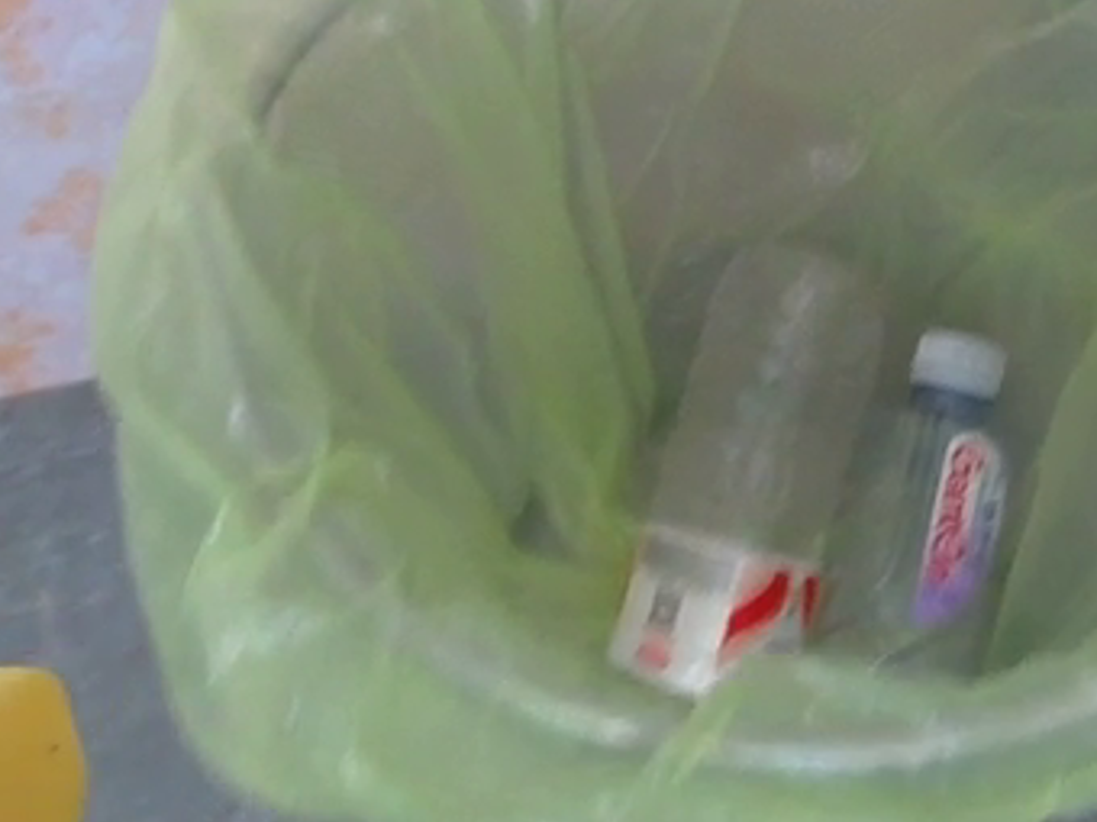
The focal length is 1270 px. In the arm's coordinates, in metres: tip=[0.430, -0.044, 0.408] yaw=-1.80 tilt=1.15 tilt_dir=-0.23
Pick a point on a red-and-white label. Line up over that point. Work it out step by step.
Red-and-white label: pixel (721, 607)
Spot straight below the gripper: below the image
Offset right in the image: about 0.002 m
Offset up in the image: about 0.147 m
Image right, in the arm's axes = (cos(yaw), sin(yaw)) = (cos(-1.80), sin(-1.80)) = (-0.227, -0.974)
Image up, in the arm's axes = (-sin(yaw), cos(yaw)) = (0.974, -0.227)
Move = offset right * image right + offset up * image up = 0.002 * (-0.227, -0.974) + 0.147 * (0.974, -0.227) = (0.143, -0.035) m
Target = tip + move = (0.430, -0.044) + (0.143, -0.035) = (0.573, -0.079) m
Length of the move = sqrt(0.143^2 + (-0.035)^2) = 0.147 m
Already lined up (within 0.02 m)? 0.147 >= 0.02, so no
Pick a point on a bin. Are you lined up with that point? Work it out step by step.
Bin: pixel (175, 462)
Spot straight below the gripper: below the image
Offset right in the image: about -0.096 m
Offset up in the image: about 0.084 m
Image right, in the arm's axes = (cos(yaw), sin(yaw)) = (cos(-1.80), sin(-1.80)) = (-0.227, -0.974)
Image up, in the arm's axes = (-sin(yaw), cos(yaw)) = (0.974, -0.227)
Move = offset right * image right + offset up * image up = -0.096 * (-0.227, -0.974) + 0.084 * (0.974, -0.227) = (0.104, 0.074) m
Target = tip + move = (0.430, -0.044) + (0.104, 0.074) = (0.534, 0.030) m
Length of the move = sqrt(0.104^2 + 0.074^2) = 0.128 m
Lined up (within 0.02 m)? 0.128 >= 0.02, so no
